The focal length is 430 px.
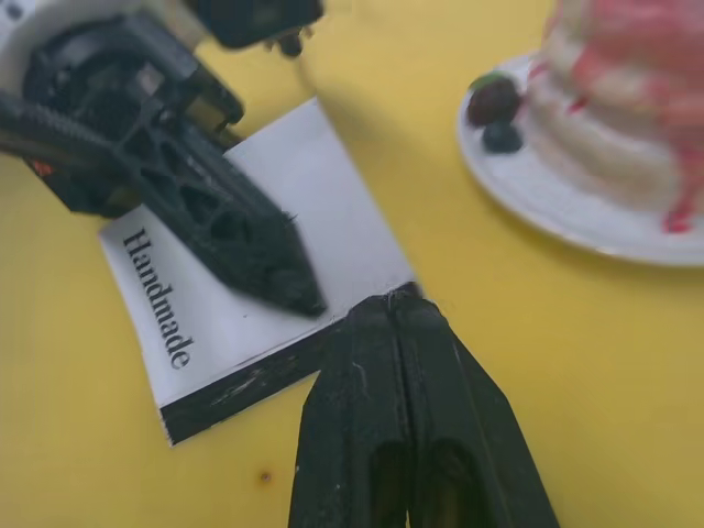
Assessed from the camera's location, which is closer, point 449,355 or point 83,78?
point 449,355

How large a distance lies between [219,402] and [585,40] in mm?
138

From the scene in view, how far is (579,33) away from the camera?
0.115 m

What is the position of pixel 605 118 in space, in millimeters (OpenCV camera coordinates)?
(70, -39, 118)

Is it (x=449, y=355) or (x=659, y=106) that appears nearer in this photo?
(x=449, y=355)

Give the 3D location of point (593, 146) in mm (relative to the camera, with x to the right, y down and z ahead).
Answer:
(70, -33, 123)

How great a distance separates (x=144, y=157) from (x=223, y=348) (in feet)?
0.188

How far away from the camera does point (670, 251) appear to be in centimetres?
12.0

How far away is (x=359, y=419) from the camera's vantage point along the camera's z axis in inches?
2.37

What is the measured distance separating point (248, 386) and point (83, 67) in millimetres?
101

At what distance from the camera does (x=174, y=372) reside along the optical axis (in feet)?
0.399

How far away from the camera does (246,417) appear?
0.114m

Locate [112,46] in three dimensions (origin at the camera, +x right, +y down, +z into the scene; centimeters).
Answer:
(-6.8, -6.1, 12.2)

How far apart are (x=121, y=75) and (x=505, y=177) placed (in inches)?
4.79

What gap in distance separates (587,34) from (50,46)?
5.84 inches

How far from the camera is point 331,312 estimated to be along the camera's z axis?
4.83 inches

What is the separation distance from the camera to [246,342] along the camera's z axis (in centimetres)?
12.1

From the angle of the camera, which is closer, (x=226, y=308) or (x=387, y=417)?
(x=387, y=417)

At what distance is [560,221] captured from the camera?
0.130 metres

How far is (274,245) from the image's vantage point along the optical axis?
0.377 ft

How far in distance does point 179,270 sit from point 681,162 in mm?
143
